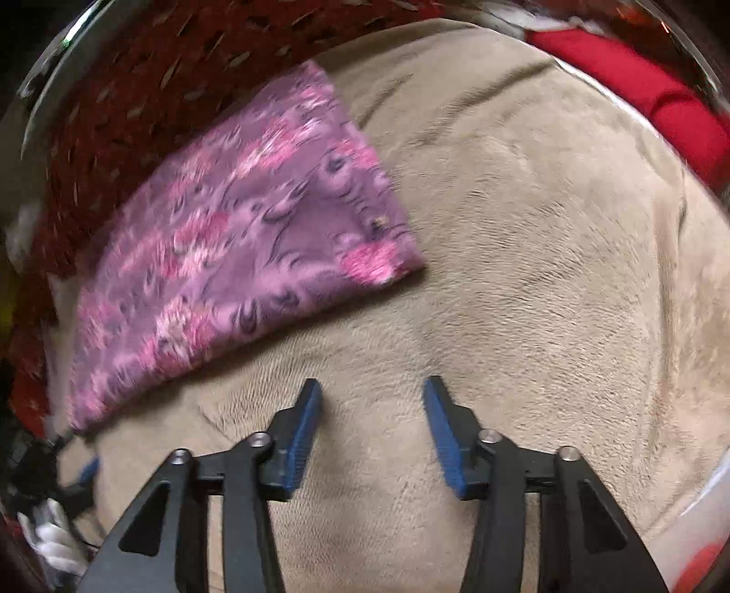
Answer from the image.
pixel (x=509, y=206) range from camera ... 133 mm
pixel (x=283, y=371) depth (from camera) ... 147 mm
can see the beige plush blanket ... yep
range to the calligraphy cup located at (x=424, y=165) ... not in view
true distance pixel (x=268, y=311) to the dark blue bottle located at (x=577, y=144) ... not found
